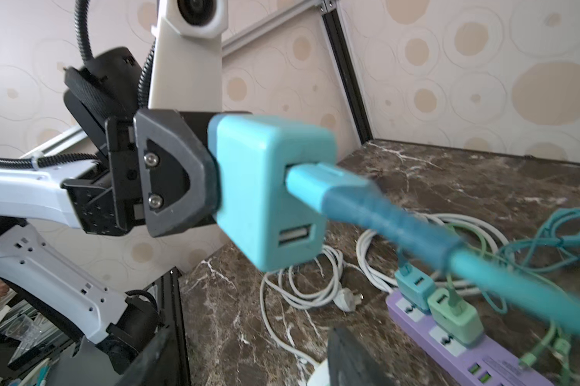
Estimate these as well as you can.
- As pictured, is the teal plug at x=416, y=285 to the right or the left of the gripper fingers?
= right
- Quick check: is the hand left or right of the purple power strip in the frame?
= left
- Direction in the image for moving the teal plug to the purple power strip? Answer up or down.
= down
